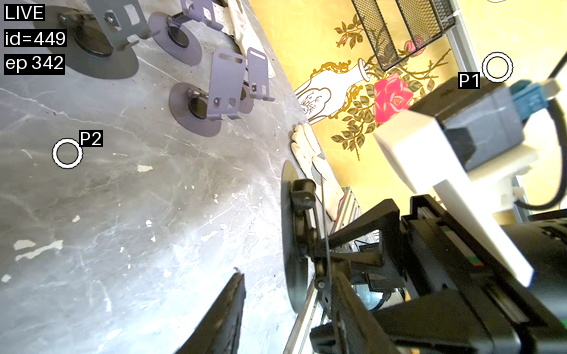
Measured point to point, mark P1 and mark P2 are 783 mm apart.
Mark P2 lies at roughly 181 mm from the camera.
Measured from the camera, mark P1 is 464 mm away.
